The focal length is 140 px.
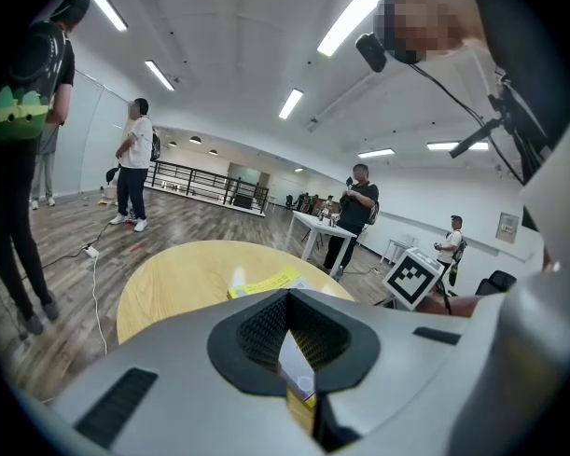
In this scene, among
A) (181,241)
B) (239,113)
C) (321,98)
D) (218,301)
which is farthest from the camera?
(239,113)

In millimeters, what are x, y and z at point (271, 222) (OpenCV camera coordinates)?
(-399, -171, 4284)

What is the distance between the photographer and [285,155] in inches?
168.06

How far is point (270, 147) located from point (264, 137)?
1.219 ft

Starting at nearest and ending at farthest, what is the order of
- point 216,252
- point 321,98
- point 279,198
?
1. point 216,252
2. point 321,98
3. point 279,198

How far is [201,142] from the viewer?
4.49 m

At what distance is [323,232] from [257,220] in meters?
2.74

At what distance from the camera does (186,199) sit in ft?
12.10

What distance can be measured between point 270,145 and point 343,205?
136.27 inches

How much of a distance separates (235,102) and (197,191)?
3171 mm

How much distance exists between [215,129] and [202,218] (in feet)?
9.73

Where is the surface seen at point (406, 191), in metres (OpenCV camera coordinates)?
(3.872, -1.136, 3.575)

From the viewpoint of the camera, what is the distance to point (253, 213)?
4.48 meters

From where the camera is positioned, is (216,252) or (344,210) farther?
(344,210)

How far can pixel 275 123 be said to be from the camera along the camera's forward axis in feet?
12.48

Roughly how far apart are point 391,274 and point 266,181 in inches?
219.51

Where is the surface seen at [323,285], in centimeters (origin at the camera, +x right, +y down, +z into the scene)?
(12.5, 19.1, 43.7)

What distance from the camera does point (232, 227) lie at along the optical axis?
9.190 feet

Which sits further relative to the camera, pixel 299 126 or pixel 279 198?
pixel 279 198

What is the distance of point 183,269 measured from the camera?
30.3 centimetres

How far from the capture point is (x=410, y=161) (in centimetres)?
325.6

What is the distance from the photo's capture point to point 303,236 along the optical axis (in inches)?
149.98

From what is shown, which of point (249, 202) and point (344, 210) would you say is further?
point (249, 202)
